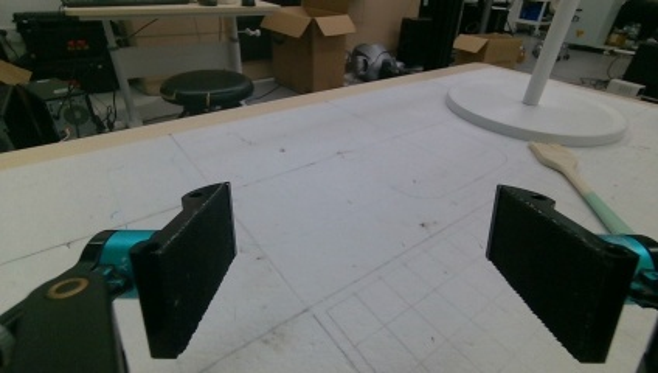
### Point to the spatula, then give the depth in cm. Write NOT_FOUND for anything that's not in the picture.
579,182, 29 cm

